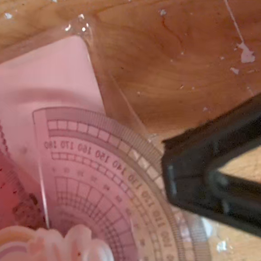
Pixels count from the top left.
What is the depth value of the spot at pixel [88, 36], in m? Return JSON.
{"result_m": 0.171}

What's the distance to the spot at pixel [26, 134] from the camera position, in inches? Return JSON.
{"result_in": 5.8}

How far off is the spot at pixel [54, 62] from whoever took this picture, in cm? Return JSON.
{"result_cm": 16.0}

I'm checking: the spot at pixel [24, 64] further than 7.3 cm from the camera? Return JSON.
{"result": true}

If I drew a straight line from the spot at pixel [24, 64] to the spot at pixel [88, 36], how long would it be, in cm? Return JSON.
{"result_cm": 3.9}

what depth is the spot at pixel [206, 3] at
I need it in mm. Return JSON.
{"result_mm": 198}

